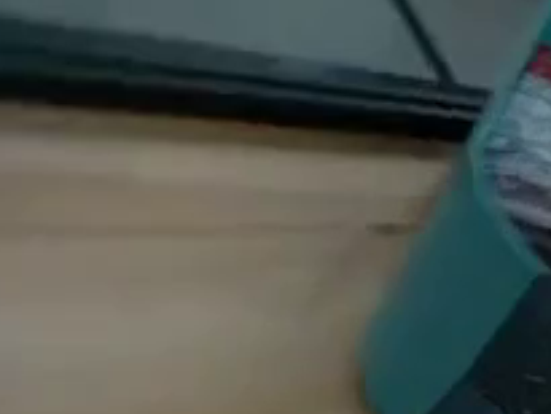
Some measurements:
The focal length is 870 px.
Q1. How far does the camera sit from the surface at column 426, row 44, in cm? Just the number.
A1. 247.2

Q2. depth of the surface at column 205, row 391
Give it in cm. Just the number.
A2. 32.0

Q3. What is the depth value of the surface at column 434, row 141, in cm? Just the number.
A3. 49.3

